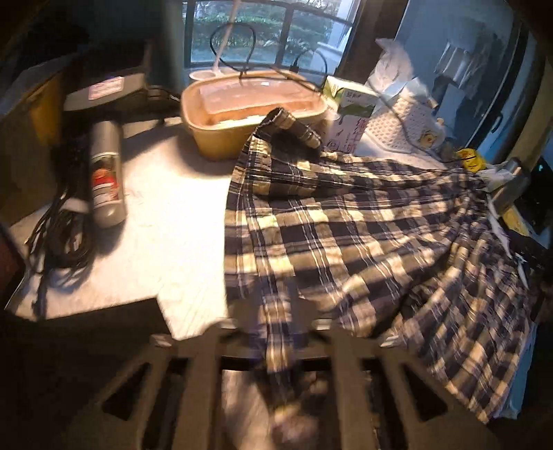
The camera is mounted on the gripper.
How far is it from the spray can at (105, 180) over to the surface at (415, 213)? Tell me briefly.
Roughly 33.1 centimetres in a straight line.

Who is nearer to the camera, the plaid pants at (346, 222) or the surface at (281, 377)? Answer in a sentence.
It's the surface at (281, 377).

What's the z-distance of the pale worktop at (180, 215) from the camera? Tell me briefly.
Around 18.2 centimetres.

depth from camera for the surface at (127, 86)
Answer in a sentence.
The camera is 12.1 centimetres from the surface at (127, 86).

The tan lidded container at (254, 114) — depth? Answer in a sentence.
The camera is 20.1 centimetres from the tan lidded container at (254, 114).

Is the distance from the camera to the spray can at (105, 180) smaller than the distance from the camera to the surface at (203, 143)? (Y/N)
Y

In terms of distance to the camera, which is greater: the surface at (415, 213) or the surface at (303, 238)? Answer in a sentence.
The surface at (415, 213) is further away.

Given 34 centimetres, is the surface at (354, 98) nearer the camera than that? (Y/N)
Y

